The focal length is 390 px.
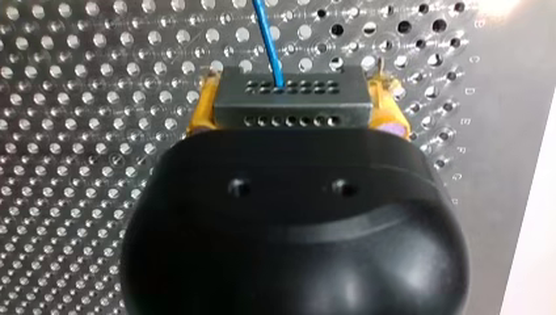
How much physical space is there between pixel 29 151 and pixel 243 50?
19.9 centimetres

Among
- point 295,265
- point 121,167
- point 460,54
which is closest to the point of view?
point 295,265

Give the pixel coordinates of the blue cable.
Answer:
[268, 34]

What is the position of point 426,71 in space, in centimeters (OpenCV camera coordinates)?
(9.5, -5.7, 24.9)

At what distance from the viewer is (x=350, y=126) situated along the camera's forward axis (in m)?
0.122

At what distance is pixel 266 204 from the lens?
0.240 ft

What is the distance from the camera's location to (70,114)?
0.300 metres

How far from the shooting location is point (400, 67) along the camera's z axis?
25.1cm

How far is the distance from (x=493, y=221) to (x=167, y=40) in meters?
0.264

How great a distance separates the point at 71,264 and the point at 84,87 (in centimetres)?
17.8

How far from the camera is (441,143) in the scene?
0.880 feet

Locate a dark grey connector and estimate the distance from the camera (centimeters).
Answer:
(293, 108), 11.9 centimeters

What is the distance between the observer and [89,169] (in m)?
0.321

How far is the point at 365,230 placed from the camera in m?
0.070

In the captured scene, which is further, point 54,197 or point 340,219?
point 54,197

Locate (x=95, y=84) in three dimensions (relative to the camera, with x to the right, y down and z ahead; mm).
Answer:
(-132, -56, 287)

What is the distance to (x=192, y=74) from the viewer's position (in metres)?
0.272

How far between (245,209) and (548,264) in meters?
0.329

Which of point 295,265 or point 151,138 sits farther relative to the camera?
point 151,138
